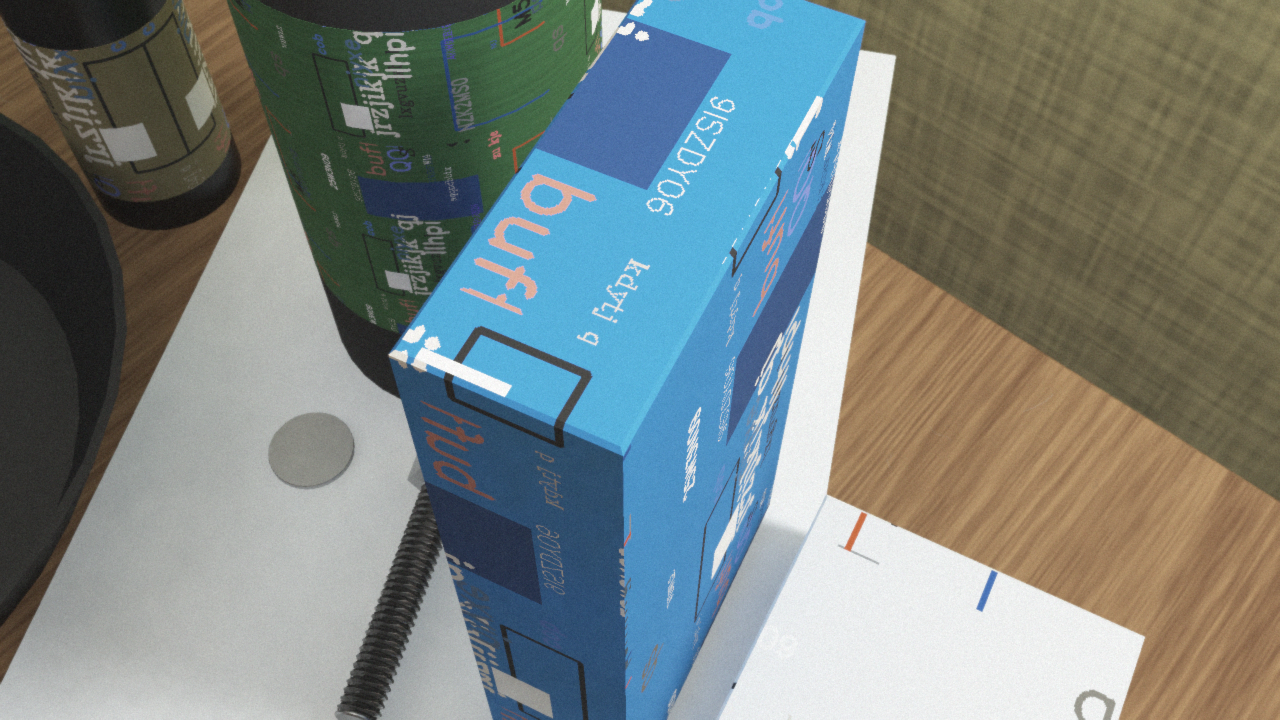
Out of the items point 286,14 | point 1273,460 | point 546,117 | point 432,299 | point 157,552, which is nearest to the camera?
point 432,299

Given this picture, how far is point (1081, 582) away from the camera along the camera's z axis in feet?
1.234

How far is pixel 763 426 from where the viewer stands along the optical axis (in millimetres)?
306

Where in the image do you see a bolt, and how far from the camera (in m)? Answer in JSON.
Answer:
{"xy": [394, 611], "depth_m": 0.353}

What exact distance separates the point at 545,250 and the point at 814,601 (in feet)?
0.568

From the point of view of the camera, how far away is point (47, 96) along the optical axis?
1.302 feet

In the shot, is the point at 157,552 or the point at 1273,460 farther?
the point at 1273,460

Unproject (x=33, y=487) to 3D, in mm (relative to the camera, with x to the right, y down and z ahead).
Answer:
(-177, 37, 386)

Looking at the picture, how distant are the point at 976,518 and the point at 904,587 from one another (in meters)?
0.054

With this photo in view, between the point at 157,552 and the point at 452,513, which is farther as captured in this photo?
the point at 157,552

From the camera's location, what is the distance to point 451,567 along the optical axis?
253 millimetres

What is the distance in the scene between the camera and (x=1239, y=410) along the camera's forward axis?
68.0 centimetres

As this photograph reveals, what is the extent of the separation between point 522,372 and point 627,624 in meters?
0.069

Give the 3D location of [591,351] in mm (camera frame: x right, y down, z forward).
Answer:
(-7, -1, 190)

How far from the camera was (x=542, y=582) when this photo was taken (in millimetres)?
237

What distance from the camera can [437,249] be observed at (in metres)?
0.334

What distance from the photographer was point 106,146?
0.407m

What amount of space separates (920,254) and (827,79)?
567 millimetres
